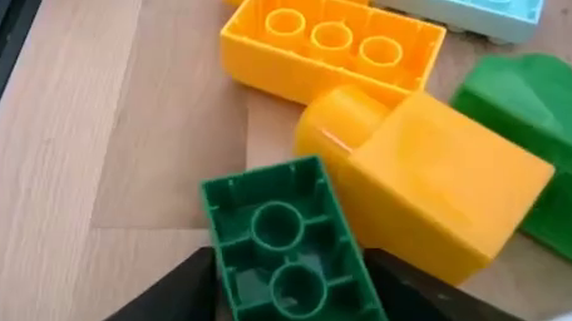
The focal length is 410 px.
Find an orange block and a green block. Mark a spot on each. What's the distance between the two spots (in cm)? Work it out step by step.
Orange block: at (440, 184), depth ≈ 9.0 cm
Green block: at (309, 316), depth ≈ 8.3 cm
Offset in the image plane ≈ 4.1 cm
Depth offset = 9.0 - 8.3 = 0.7 cm
Straight-line distance = √(offset in the image plane² + depth offset²) = √(4.1² + 0.7²) = 4.2 cm
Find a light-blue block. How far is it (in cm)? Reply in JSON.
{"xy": [484, 0], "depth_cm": 14.5}
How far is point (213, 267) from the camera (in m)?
0.096
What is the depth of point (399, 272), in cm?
8.7
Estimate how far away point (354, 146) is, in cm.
10.2
